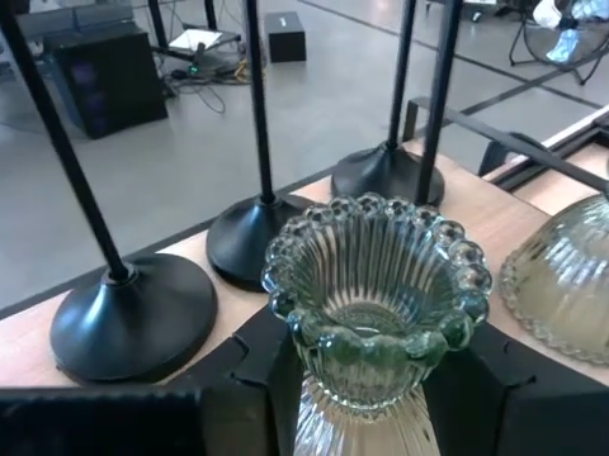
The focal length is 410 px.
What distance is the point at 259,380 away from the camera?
60 mm

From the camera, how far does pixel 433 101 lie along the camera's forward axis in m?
0.14

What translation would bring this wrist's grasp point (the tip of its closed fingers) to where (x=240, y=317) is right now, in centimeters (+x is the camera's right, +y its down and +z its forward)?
(-4.3, 2.0, 7.6)

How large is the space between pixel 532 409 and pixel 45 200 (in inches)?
85.94

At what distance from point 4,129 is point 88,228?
1.14 m

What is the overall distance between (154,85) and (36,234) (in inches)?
40.56

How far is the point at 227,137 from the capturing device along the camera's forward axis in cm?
223.2

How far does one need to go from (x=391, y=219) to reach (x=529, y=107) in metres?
2.78

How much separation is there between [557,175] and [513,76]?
2.65 metres

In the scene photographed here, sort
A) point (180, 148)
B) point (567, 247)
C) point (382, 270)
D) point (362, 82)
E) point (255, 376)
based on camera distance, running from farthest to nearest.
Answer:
point (362, 82) → point (180, 148) → point (567, 247) → point (382, 270) → point (255, 376)

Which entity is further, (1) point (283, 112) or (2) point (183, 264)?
(1) point (283, 112)

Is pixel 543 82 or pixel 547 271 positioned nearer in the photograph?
pixel 547 271

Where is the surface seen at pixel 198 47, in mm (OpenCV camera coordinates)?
(-724, -1241, 2848)

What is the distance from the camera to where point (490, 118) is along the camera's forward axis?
232.5cm

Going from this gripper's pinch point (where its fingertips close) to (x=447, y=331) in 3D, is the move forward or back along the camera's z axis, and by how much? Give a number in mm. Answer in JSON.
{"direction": "back", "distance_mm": 40}

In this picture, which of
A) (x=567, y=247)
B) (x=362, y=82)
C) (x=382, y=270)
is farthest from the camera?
(x=362, y=82)

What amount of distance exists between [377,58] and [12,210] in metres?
2.44

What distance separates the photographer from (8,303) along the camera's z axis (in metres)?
1.45

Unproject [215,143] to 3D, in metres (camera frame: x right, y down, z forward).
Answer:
(-0.469, -0.445, 2.191)

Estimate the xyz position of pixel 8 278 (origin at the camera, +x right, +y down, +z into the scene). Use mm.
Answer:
(-1087, 184, 1538)

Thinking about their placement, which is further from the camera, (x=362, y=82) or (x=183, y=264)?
(x=362, y=82)

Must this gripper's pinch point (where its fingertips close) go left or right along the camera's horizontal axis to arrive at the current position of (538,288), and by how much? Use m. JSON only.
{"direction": "right", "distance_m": 0.091}

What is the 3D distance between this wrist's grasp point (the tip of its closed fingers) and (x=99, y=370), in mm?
107

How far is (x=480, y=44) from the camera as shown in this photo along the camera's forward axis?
124.17 inches

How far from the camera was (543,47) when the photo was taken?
9.187 ft

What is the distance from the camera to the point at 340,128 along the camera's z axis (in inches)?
89.63

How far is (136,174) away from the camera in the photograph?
201.2 centimetres
